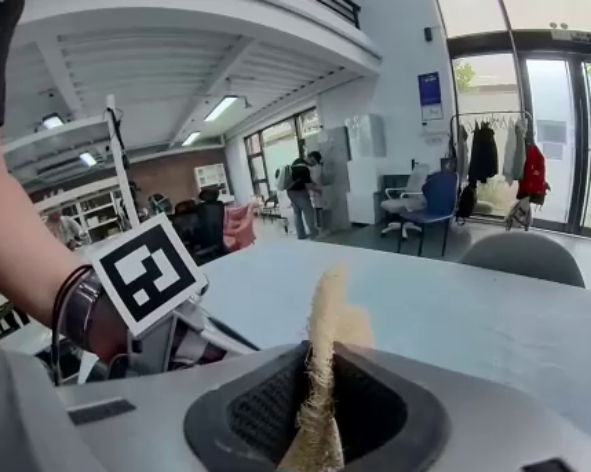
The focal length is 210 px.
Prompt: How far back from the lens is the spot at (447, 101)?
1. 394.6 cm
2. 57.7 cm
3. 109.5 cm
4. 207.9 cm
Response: 4. 207.9 cm

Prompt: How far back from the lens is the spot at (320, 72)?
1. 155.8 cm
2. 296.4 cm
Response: 2. 296.4 cm

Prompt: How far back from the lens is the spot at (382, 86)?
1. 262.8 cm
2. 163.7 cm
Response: 1. 262.8 cm

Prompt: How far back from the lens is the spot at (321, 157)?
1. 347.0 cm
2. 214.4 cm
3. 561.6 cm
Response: 1. 347.0 cm

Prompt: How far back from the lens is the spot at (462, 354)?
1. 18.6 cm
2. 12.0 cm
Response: 1. 18.6 cm

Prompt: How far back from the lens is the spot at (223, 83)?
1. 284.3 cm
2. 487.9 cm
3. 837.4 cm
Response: 1. 284.3 cm

